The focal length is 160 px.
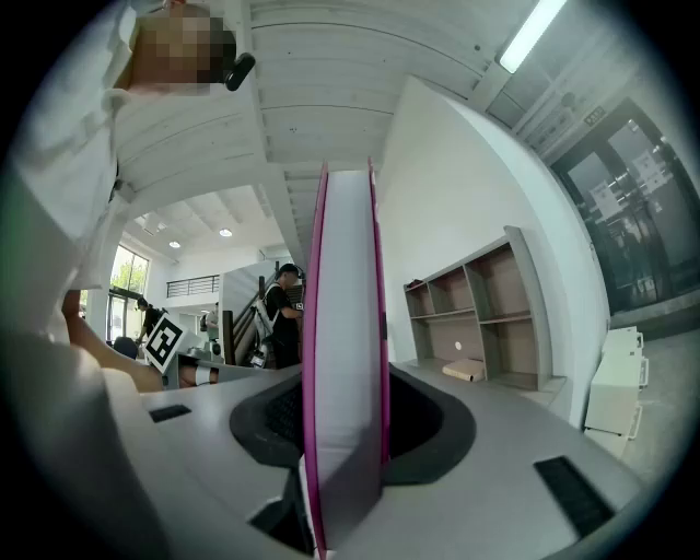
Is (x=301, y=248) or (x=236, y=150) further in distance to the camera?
(x=301, y=248)

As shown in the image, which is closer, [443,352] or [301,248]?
[443,352]

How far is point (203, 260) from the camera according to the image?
5.104 meters

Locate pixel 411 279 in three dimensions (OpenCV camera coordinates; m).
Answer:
(0.510, -0.017, 1.400)

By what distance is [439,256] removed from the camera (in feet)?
3.378

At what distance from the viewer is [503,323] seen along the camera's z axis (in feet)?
1.957

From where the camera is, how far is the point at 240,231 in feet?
16.357

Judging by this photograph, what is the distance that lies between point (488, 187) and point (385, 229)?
4.127 ft

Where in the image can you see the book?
[345, 382]

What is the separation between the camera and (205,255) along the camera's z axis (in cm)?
518.6

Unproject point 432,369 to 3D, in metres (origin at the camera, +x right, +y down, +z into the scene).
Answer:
(0.495, 0.550, 0.908)

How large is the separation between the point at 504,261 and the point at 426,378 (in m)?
0.715

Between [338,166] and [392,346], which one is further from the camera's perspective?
[392,346]

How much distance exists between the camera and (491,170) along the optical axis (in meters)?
0.543

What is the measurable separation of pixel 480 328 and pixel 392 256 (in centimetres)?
122.2

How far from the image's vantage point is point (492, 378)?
1.799 feet

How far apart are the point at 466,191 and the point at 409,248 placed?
70.2cm

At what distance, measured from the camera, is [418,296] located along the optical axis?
4.144ft
